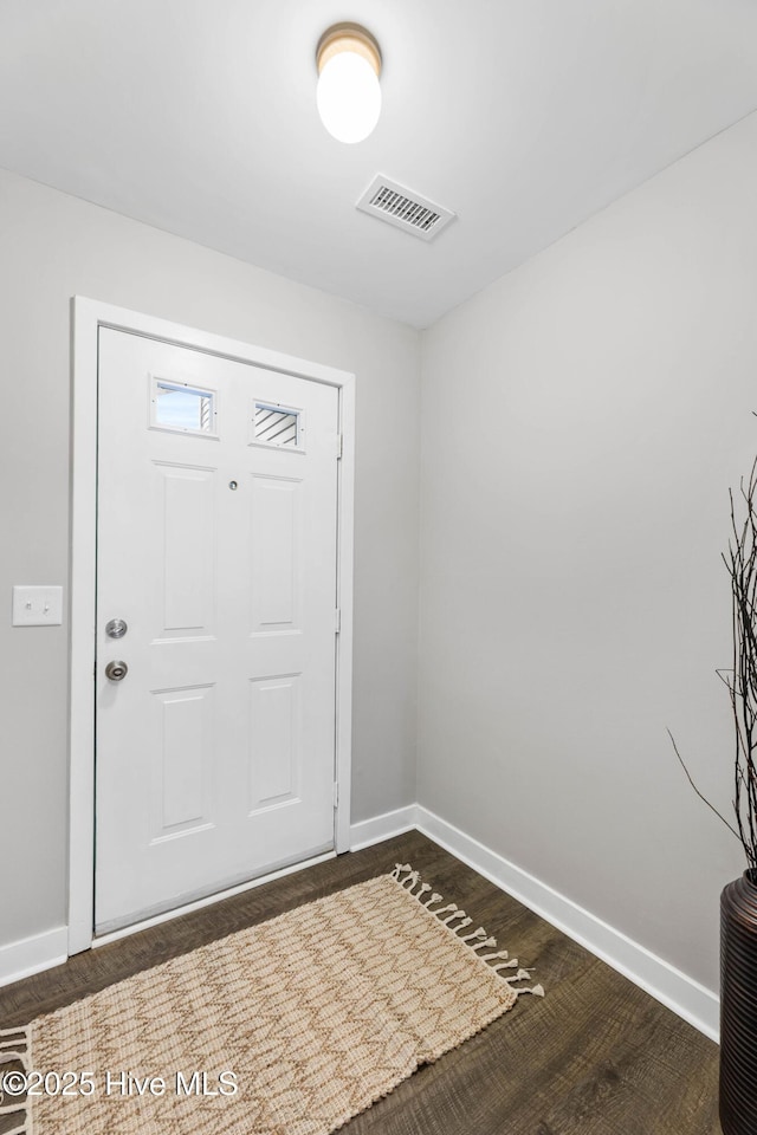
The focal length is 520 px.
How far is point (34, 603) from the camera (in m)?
1.678
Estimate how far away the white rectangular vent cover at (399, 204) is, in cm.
178.3
